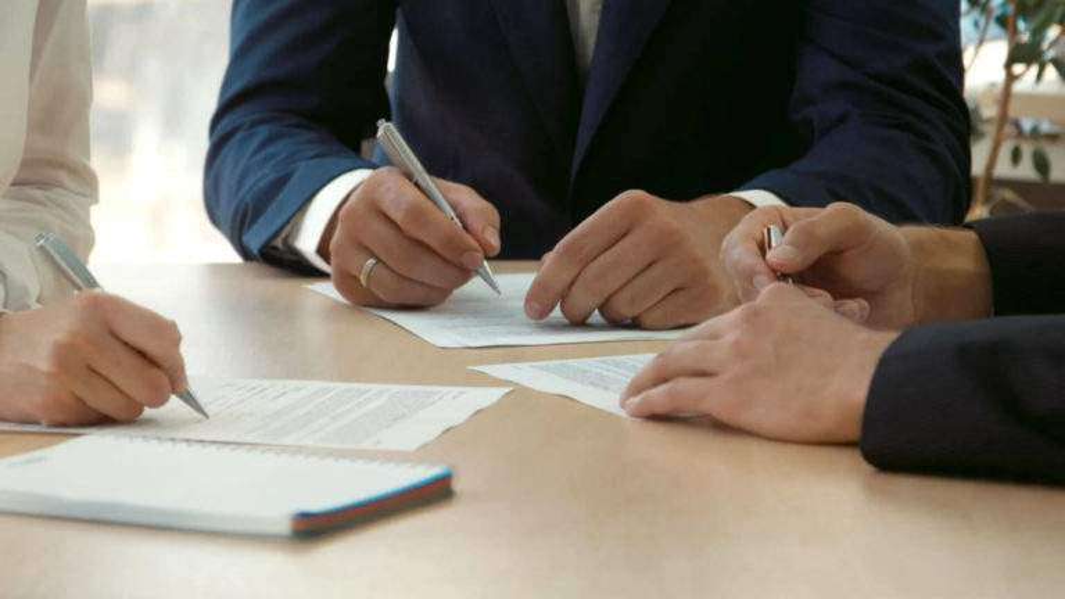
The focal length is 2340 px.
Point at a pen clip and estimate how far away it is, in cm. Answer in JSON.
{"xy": [400, 151], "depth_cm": 140.9}
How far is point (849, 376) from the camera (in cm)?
105.4
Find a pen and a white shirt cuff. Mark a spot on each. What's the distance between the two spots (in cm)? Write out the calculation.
Pen: pixel (92, 283), depth ≈ 115.0 cm
White shirt cuff: pixel (321, 216), depth ≈ 151.4 cm
Difference in the image plane ≈ 9.2 cm
Depth difference = 151.4 − 115.0 = 36.4 cm
Straight-line distance = √(difference in the image plane² + depth difference²) = √(9.2² + 36.4²) = 37.5 cm
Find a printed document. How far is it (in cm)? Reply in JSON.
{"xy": [497, 318], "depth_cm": 139.1}
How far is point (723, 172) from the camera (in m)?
1.76
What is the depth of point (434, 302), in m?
1.44
